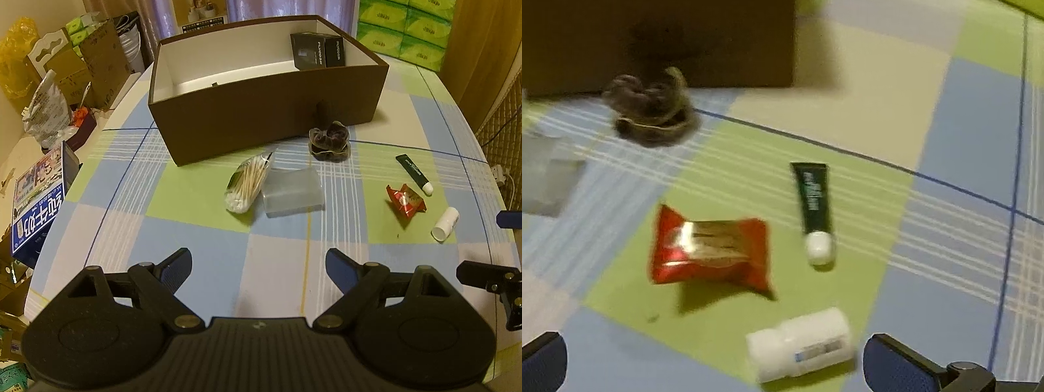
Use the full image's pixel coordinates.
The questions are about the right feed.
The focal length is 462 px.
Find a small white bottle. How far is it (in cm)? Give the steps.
Pixel: (799, 345)
Edge pixels: (749, 362), (850, 330)
Size in the image = √((850 − 749)² + (362 − 330)²) = 106 px
Physical size ≈ 4.9 cm
Distance from the camera = focal length × physical size ÷ size in the image = 462 × 4.9 ÷ 106 = 21.4 cm
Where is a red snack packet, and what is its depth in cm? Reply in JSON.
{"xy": [712, 249], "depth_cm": 23.3}
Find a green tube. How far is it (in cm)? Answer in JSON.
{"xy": [814, 202], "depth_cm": 27.1}
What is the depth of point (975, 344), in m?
0.22
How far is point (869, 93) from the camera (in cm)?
34.4
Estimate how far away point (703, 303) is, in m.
0.25
